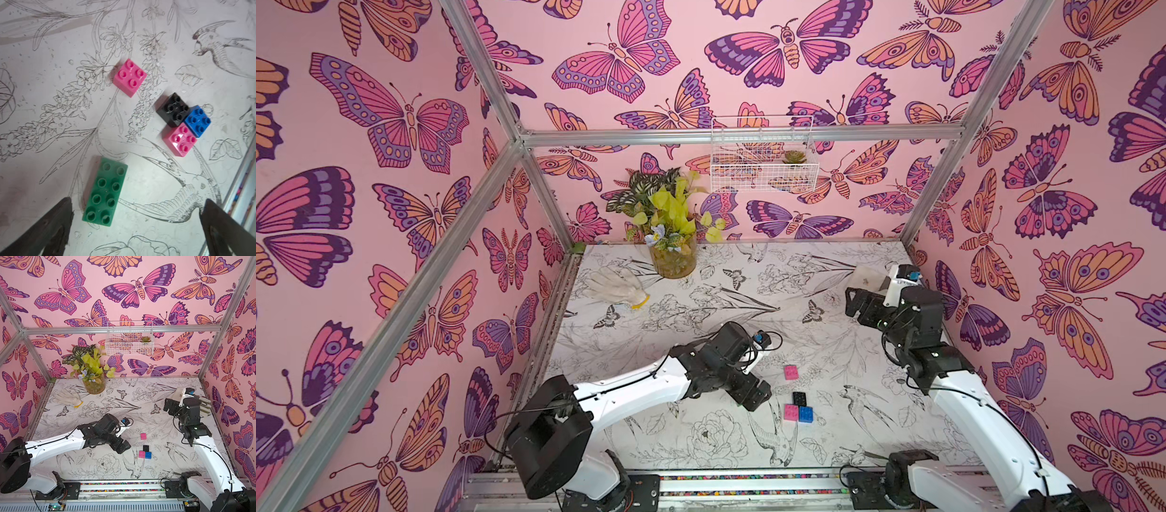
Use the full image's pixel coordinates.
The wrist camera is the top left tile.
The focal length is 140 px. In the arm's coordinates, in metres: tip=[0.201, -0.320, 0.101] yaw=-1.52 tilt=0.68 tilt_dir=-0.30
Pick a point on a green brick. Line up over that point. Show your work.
Green brick: pixel (104, 191)
Spot straight below the gripper: (121, 183)
Error right in the image: about -0.017 m
Error up in the image: about -0.008 m
Image right, in the arm's axes = (cos(yaw), sin(yaw)) = (cos(-1.52), sin(-1.52)) = (0.051, -0.999)
Image up, in the arm's axes = (-sin(yaw), cos(yaw)) = (0.999, 0.051)
Move = error right * image right + error up * image up = -0.017 * (0.051, -0.999) + (-0.008) * (0.999, 0.051) = (-0.009, 0.017) m
Goal = tip + move = (0.201, -0.320) + (-0.009, 0.017) = (0.192, -0.303) m
Distance to move = sqrt((-0.009)^2 + 0.017^2) = 0.019 m
Lined up before the move (within 0.02 m)? 0.019 < 0.02, so yes
